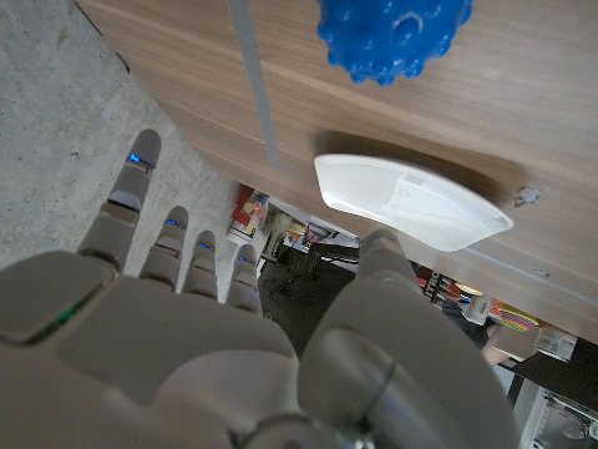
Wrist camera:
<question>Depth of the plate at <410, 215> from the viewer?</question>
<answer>39.4 centimeters</answer>
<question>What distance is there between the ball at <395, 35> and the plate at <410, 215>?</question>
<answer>30.5 centimeters</answer>
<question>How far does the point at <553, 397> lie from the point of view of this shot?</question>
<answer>215.5 centimeters</answer>
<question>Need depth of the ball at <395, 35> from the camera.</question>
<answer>11.4 centimeters</answer>
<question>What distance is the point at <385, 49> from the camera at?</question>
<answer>11.9 centimeters</answer>
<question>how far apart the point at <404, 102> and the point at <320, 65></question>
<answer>7.1 centimeters</answer>
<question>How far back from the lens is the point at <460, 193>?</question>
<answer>27.8 centimeters</answer>
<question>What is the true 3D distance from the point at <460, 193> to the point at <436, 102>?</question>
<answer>9.1 centimeters</answer>
